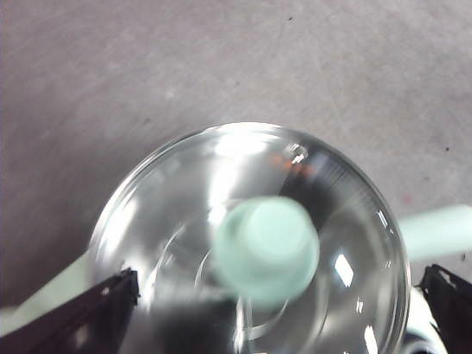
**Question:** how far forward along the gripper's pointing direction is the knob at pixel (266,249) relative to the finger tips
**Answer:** 0.033 metres

